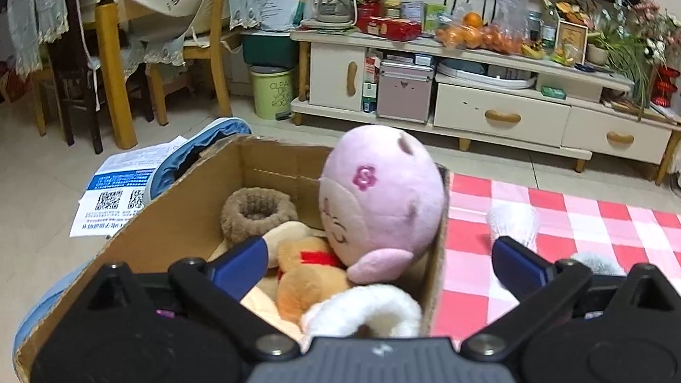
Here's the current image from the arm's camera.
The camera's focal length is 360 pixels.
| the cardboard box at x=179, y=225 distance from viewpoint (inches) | 9.6 |
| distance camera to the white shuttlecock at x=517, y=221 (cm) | 31.8 |
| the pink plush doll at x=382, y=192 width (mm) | 84 |
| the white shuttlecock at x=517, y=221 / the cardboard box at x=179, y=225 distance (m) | 0.296 |
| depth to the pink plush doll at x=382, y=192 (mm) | 206 |
